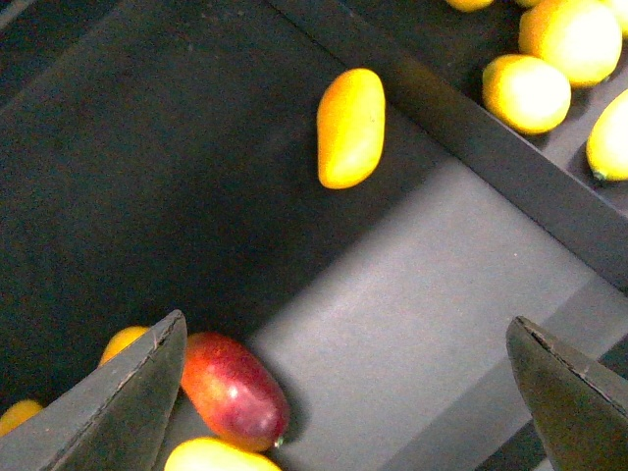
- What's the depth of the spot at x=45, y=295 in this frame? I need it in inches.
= 16.9
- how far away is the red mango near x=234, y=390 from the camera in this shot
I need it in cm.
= 29.8
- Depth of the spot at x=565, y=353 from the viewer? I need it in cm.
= 8.3
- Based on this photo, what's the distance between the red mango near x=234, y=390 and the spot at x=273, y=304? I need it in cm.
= 9.7
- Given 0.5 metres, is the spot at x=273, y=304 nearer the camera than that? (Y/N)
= Y
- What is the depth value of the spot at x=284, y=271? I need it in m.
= 0.387
